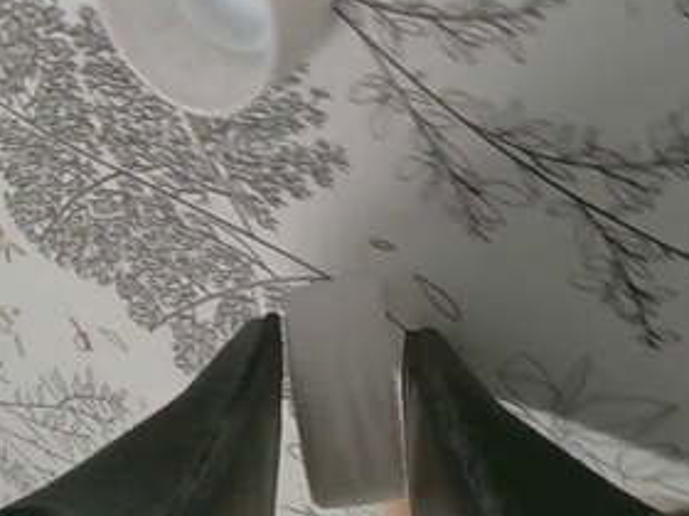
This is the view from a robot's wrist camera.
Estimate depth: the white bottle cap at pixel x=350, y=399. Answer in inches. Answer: Roughly 5.6 in
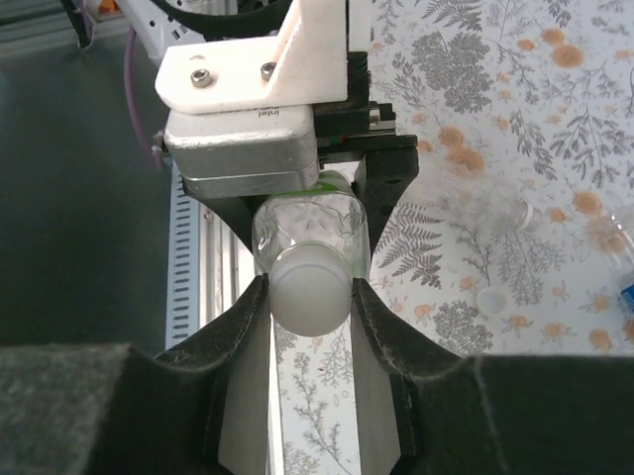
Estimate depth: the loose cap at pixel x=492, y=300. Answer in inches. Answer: Roughly 16.2 in
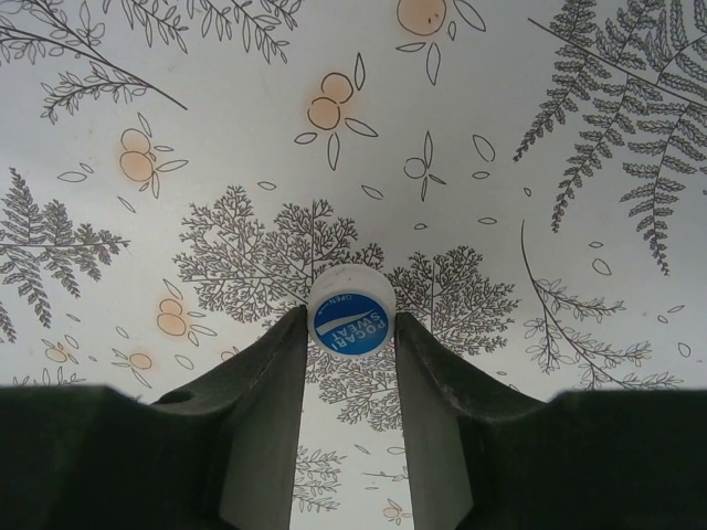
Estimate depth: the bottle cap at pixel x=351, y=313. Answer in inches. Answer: Roughly 5.3 in
